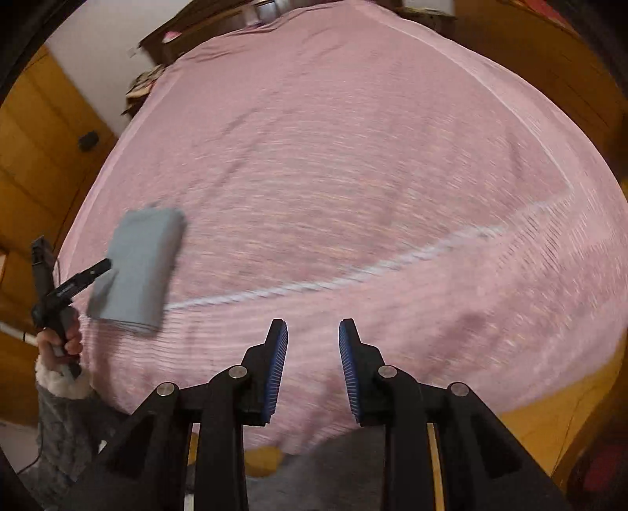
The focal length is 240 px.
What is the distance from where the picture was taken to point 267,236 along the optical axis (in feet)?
0.922

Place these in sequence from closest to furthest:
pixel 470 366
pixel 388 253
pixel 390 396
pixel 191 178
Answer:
pixel 390 396
pixel 470 366
pixel 388 253
pixel 191 178

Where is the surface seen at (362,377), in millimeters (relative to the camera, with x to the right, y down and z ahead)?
(18, 41, 81)

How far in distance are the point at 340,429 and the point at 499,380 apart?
0.520ft

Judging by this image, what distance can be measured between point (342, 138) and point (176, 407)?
14.17 inches

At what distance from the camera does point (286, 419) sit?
0.660 ft

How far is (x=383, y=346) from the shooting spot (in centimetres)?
20.4

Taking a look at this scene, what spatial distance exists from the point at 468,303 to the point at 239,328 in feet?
0.779

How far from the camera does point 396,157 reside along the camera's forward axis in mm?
279

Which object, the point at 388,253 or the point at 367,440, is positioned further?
the point at 388,253

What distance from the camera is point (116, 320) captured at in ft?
0.871

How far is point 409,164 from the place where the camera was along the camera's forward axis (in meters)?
0.270

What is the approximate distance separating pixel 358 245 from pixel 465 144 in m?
0.230

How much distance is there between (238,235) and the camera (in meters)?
0.294

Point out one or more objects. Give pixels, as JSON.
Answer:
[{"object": "white fleecy cuff", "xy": [59, 383]}]

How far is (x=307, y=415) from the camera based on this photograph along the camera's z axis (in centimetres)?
19.9

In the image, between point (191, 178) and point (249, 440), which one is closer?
point (249, 440)

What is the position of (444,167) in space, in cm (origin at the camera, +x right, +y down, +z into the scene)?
(16.7, -12.4, 25.5)
